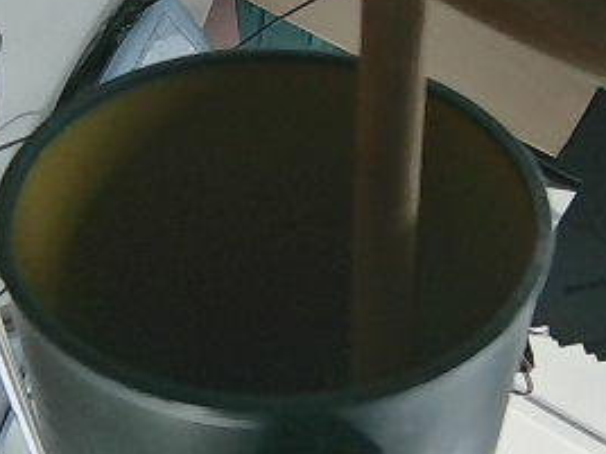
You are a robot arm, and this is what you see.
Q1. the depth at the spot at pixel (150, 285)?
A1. 185 millimeters

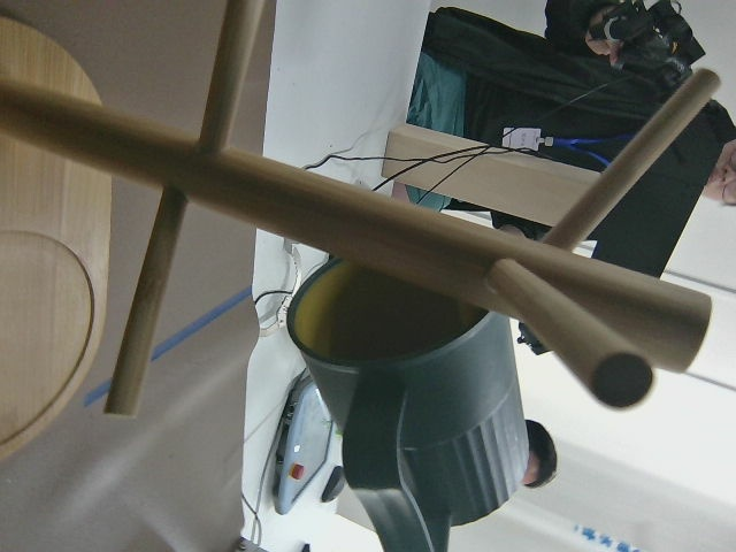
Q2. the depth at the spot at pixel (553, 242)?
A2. 166 millimeters

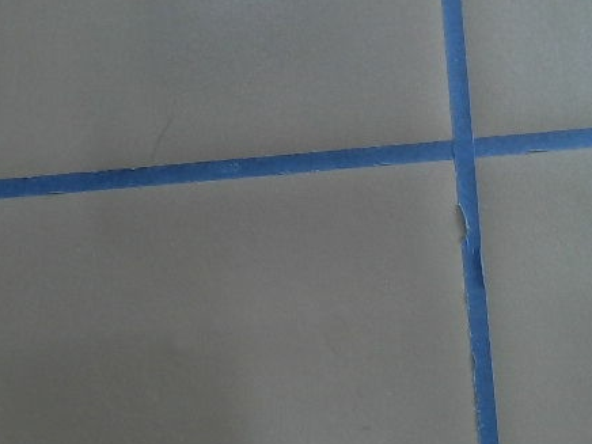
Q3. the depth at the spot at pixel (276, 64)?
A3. 324 millimeters

